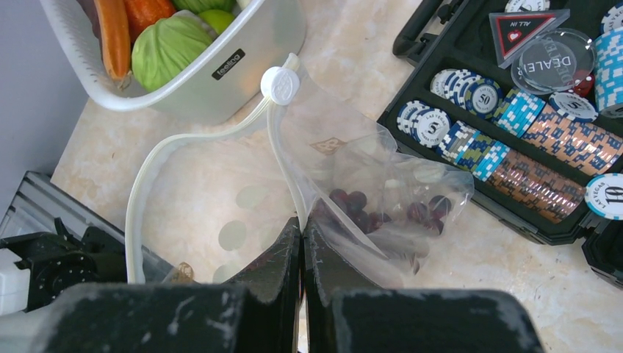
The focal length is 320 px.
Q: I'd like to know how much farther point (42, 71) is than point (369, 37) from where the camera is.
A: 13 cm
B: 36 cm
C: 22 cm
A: A: 13 cm
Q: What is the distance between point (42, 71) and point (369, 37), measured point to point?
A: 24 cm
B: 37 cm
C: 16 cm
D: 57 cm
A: D: 57 cm
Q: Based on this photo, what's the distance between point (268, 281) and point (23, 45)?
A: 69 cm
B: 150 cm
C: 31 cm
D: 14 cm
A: A: 69 cm
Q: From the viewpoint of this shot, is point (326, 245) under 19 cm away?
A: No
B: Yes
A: B: Yes
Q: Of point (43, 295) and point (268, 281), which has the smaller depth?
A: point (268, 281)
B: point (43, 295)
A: A: point (268, 281)
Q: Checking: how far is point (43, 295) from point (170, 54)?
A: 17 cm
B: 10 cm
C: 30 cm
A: C: 30 cm
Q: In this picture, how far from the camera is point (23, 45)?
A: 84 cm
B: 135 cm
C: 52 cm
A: C: 52 cm
